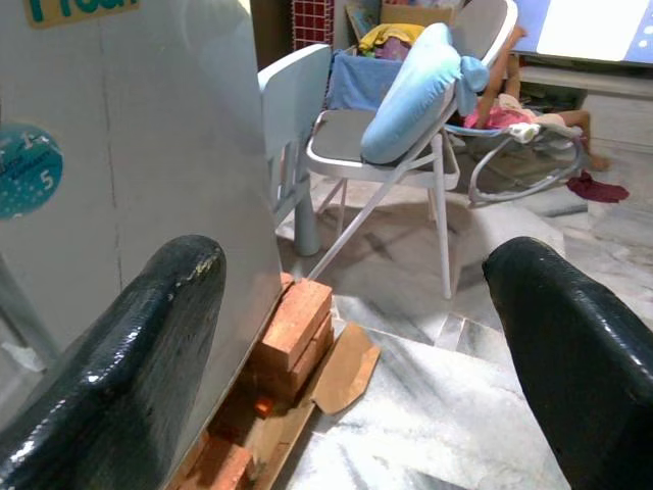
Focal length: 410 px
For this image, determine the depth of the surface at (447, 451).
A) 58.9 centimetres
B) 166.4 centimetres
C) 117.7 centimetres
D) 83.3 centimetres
D)

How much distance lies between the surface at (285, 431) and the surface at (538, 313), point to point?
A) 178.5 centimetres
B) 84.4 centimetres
B)

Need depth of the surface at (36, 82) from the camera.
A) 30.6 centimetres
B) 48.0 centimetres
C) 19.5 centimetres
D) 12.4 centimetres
A)

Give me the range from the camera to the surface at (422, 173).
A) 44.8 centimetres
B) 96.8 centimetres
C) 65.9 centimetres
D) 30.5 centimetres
B)

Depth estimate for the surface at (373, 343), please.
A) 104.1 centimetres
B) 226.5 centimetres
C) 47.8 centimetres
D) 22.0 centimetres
A)

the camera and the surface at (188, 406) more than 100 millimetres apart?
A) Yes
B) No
B)

